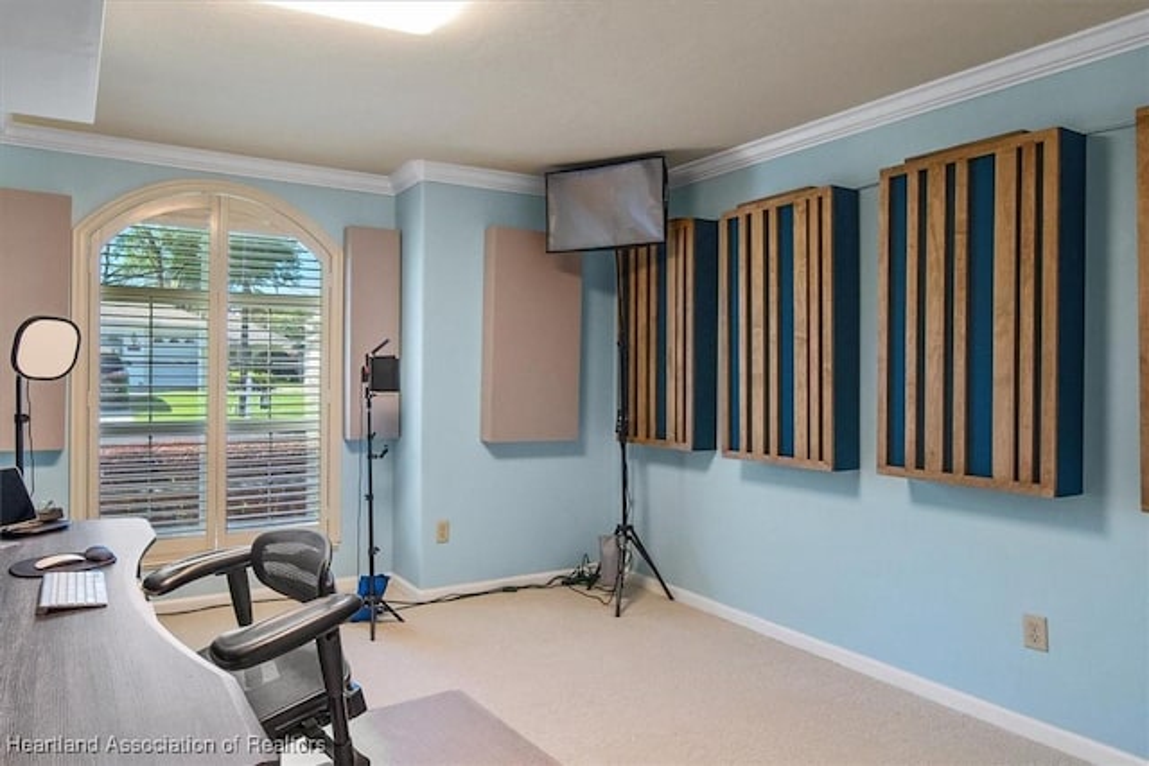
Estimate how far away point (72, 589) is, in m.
1.800
